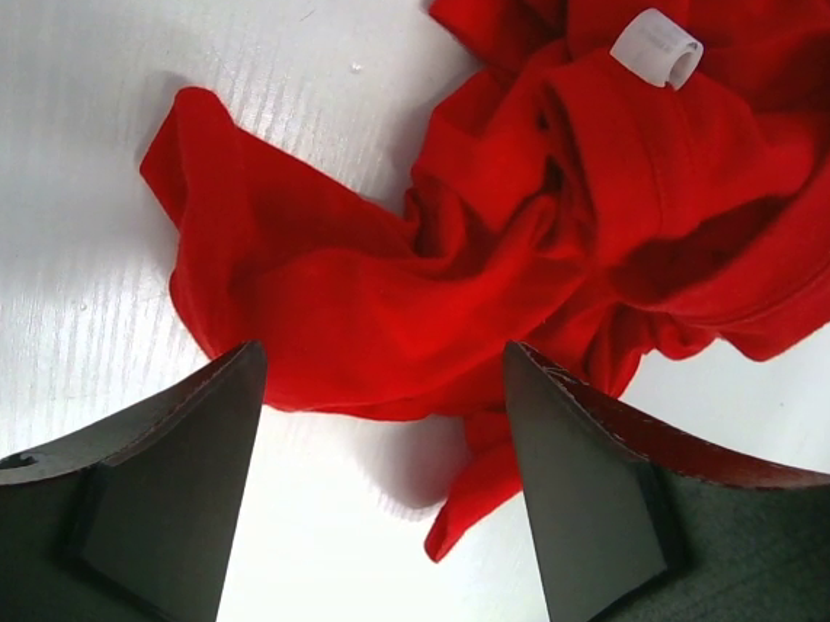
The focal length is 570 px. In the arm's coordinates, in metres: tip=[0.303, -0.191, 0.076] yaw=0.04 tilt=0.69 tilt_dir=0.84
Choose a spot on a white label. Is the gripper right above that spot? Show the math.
White label: at (653, 47)
Spot straight below the gripper: (328, 308)
Error right in the picture ≈ 0.082 m
Error up in the picture ≈ 0.074 m
Picture right, in the arm's axes = (cos(yaw), sin(yaw)) = (cos(0.04), sin(0.04)) = (0.999, 0.040)
Picture up, in the arm's axes = (-sin(yaw), cos(yaw)) = (-0.040, 0.999)
Move = error right × picture right + error up × picture up = 0.082 × (0.999, 0.040) + 0.074 × (-0.040, 0.999) = (0.079, 0.077) m
New position = tip + move = (0.303, -0.191) + (0.079, 0.077) = (0.382, -0.114) m
Length of the move = √(0.079² + 0.077²) = 0.110 m
Lined up (within 0.02 m)? 0.110 ≥ 0.02, so no
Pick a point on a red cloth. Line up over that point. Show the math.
Red cloth: at (602, 218)
Spot straight below the gripper: (328, 308)
Error right in the picture ≈ 0.076 m
Error up in the picture ≈ 0.026 m
Picture right, in the arm's axes = (cos(yaw), sin(yaw)) = (cos(0.04), sin(0.04)) = (0.999, 0.040)
Picture up, in the arm's axes = (-sin(yaw), cos(yaw)) = (-0.040, 0.999)
Move = error right × picture right + error up × picture up = 0.076 × (0.999, 0.040) + 0.026 × (-0.040, 0.999) = (0.075, 0.029) m
New position = tip + move = (0.303, -0.191) + (0.075, 0.029) = (0.378, -0.162) m
Length of the move = √(0.075² + 0.029²) = 0.080 m
Lined up before moving (within 0.02 m)? 0.080 ≥ 0.02, so no
